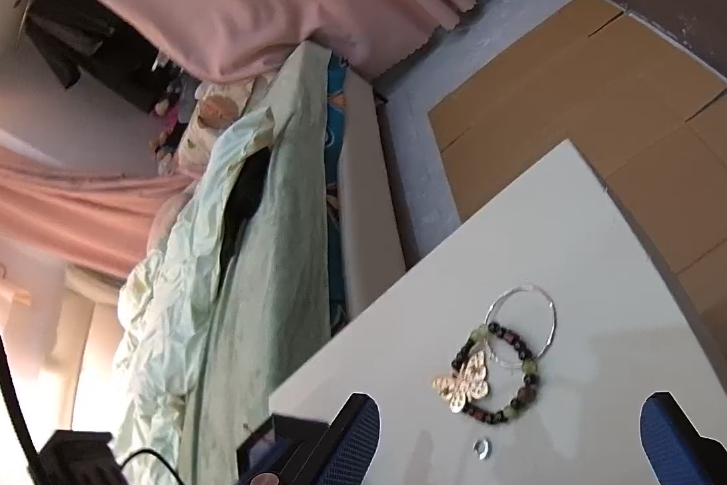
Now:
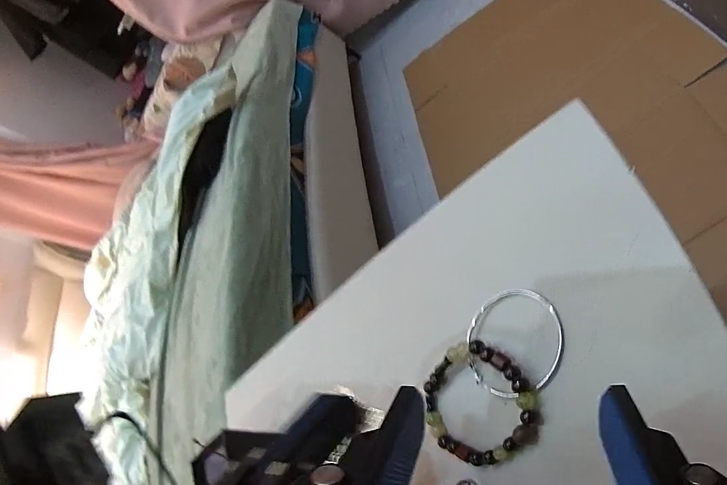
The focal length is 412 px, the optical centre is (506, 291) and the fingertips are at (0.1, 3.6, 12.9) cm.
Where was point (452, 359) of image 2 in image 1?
[475, 339]
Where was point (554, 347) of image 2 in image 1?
[549, 324]
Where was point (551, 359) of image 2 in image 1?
[548, 333]
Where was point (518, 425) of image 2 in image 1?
[521, 387]
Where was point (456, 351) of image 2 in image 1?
[478, 332]
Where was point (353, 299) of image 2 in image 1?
[383, 312]
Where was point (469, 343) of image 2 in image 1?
[488, 324]
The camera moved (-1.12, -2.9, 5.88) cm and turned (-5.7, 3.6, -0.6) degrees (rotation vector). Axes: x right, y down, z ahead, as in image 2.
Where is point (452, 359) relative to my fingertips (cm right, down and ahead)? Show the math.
Match in image 1: (475, 339)
Lens distortion: small
With the camera's turn undone = (475, 339) rotated by (5.7, -3.6, 0.6) degrees = (449, 298)
Parallax in y = 298 - 359 = -61 px
Pixels from centre = 298 - 291 = 7 px
Depth = (focal length · move down - pixels from centre · move ahead) / parallax = (412 · (-2.9) - 7 · 5.88) / (-61) = (-1194.8 - 41.16) / (-61) = -1235.96 / (-61) = 20.3 cm
Right of the camera = (x - centre x) · depth / focal length = (452 - 506) · 20.3 / 412 = -2.7 cm
Down from the camera = (y - centre y) · depth / focal length = (359 - 291) · 20.3 / 412 = 3.4 cm
From the fingertips = (right, down, depth) - fingertips = (-2.7, 3.4, 20.3) - (0.1, 3.6, 12.9) = (-2.8, -0.2, 7.4) cm
Is that point where the fingertips would close? no
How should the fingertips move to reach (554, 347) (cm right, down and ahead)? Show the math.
Match in image 1: (549, 324)
Lens distortion: small
With the camera's turn undone = (549, 324) rotated by (5.7, -3.6, 0.6) degrees = (523, 283)
Parallax in y = 283 - 347 = -64 px
Pixels from centre = 283 - 291 = -8 px
Depth = (focal length · move down - pixels from centre · move ahead) / parallax = (412 · (-2.9) - (-8) · 5.88) / (-64) = (-1194.8 - (-47.04)) / (-64) = -1147.76 / (-64) = 17.9 cm
Right of the camera = (x - centre x) · depth / focal length = (554 - 506) · 17.9 / 412 = 2.1 cm
Down from the camera = (y - centre y) · depth / focal length = (347 - 291) · 17.9 / 412 = 2.4 cm
From the fingertips = (right, down, depth) - fingertips = (2.1, 2.4, 17.9) - (0.1, 3.6, 12.9) = (2.0, -1.2, 5.0) cm
Is that point where the fingertips would close? no
